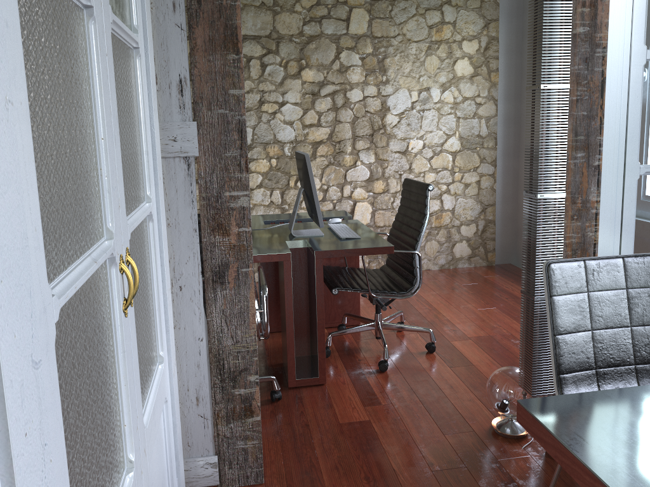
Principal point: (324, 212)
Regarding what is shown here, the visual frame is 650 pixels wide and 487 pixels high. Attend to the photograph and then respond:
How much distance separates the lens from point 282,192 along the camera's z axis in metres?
4.92

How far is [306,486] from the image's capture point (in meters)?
2.16

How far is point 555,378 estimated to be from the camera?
1.77 m

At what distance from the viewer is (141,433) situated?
1177mm

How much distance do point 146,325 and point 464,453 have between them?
1573 mm

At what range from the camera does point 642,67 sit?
6.88ft

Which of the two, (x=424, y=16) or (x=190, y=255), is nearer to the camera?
(x=190, y=255)

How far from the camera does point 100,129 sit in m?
0.99

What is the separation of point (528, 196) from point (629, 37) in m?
0.68

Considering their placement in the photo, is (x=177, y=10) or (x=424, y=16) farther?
(x=424, y=16)

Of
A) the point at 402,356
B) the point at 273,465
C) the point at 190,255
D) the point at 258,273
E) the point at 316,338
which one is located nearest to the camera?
the point at 190,255

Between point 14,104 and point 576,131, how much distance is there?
1.96 m

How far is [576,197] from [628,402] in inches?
35.6

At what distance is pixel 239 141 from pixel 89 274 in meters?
1.20

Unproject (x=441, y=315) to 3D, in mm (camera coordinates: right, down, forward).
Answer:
(832, 739, 4017)

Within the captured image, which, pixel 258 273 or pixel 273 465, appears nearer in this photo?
pixel 273 465

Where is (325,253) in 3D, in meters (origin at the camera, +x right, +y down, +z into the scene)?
(0.00, 0.21, 2.89)

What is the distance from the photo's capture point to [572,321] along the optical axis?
1.80m

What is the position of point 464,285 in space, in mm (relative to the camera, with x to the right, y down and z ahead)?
(1182, 616, 4746)

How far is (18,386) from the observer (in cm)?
52

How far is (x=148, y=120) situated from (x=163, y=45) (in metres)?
0.48

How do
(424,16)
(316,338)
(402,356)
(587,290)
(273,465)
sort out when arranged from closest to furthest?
1. (587,290)
2. (273,465)
3. (316,338)
4. (402,356)
5. (424,16)

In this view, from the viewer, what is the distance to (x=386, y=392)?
2891 millimetres
